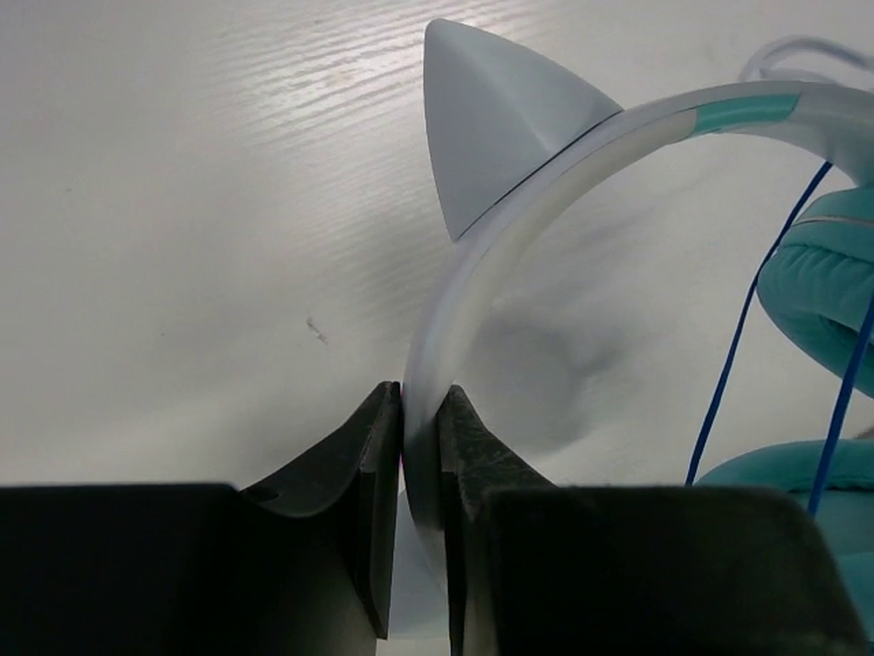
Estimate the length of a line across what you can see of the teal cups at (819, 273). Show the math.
Actual size ≈ 4.2 cm
Opposite edges: (794, 343), (850, 191)
Apparent size = √((850 - 794)² + (343 - 191)²) = 162 px
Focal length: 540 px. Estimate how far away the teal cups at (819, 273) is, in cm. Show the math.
Distance from the camera = focal length · actual size / apparent size = 540 · 4.2 / 162 = 14.0 cm
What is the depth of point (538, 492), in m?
0.034
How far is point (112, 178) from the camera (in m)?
0.199
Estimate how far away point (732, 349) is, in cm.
28.6
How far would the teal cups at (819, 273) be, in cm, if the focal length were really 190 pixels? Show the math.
Distance from the camera = focal length · actual size / apparent size = 190 · 4.2 / 162 = 4.9 cm
